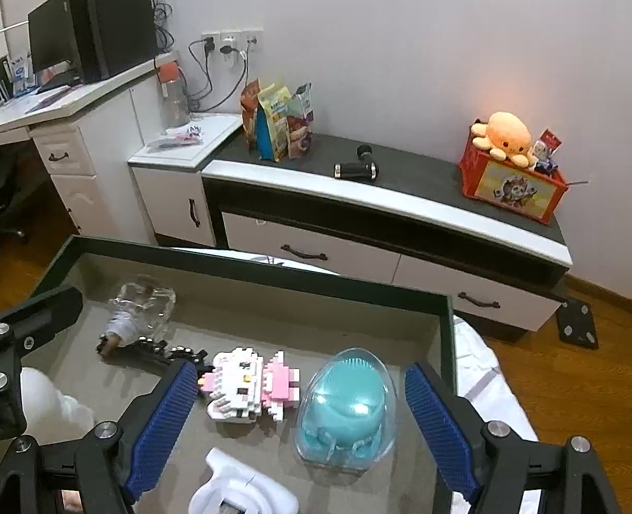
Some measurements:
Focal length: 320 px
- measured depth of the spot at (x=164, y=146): 95.2 cm
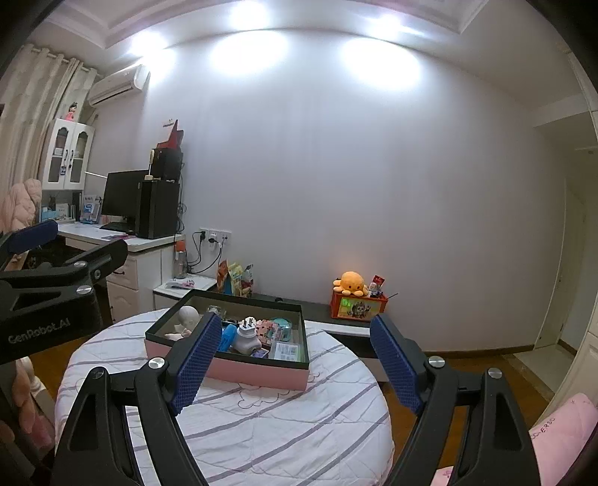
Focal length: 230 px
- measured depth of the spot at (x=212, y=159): 142.0 cm
